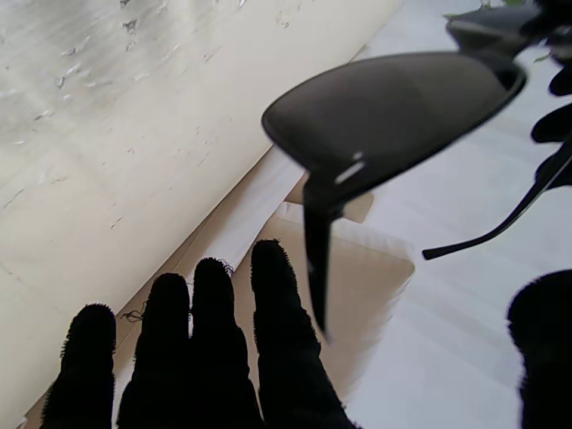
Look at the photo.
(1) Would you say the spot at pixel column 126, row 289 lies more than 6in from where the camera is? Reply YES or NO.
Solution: YES.
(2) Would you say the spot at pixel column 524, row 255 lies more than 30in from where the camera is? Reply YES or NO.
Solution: NO.
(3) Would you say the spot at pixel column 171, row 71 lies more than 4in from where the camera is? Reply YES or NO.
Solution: YES.
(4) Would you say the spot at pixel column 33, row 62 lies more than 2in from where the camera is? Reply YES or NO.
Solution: YES.
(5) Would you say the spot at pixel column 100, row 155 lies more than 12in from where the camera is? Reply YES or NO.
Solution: NO.
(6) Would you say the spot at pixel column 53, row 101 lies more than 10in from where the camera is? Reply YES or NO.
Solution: NO.
